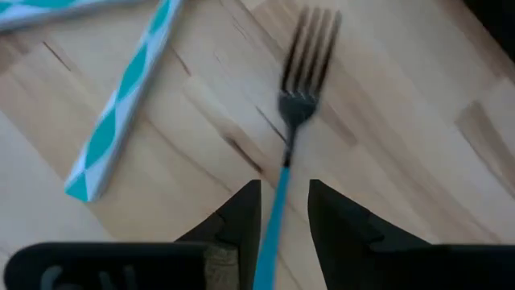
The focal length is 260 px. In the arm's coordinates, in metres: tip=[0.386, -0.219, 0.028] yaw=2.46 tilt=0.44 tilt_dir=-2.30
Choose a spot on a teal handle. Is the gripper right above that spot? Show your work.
Teal handle: at (265, 267)
Spot straight below the gripper: (281, 185)
Gap right in the picture: about -0.008 m
Gap up in the picture: about -0.043 m
Picture right, in the arm's axes = (cos(yaw), sin(yaw)) = (cos(2.46), sin(2.46)) = (-0.777, 0.630)
Picture up, in the arm's axes = (-sin(yaw), cos(yaw)) = (-0.630, -0.777)
Move = gap right * picture right + gap up * picture up = -0.008 * (-0.777, 0.630) + (-0.043) * (-0.630, -0.777) = (0.033, 0.028) m
Goal = tip + move = (0.386, -0.219) + (0.033, 0.028) = (0.419, -0.191) m
Length of the move = sqrt(0.033^2 + 0.028^2) = 0.043 m
Lined up (within 0.02 m)? 0.043 >= 0.02, so no
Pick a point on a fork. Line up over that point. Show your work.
Fork: at (302, 79)
Spot straight below the gripper: (281, 185)
Gap right in the picture: about 0.011 m
Gap up in the picture: about 0.055 m
Picture right, in the arm's axes = (cos(yaw), sin(yaw)) = (cos(2.46), sin(2.46)) = (-0.777, 0.630)
Picture up, in the arm's axes = (-sin(yaw), cos(yaw)) = (-0.630, -0.777)
Move = gap right * picture right + gap up * picture up = 0.011 * (-0.777, 0.630) + 0.055 * (-0.630, -0.777) = (-0.043, -0.036) m
Goal = tip + move = (0.386, -0.219) + (-0.043, -0.036) = (0.343, -0.255) m
Length of the move = sqrt((-0.043)^2 + (-0.036)^2) = 0.056 m
Lined up already (within 0.02 m)? 0.056 >= 0.02, so no
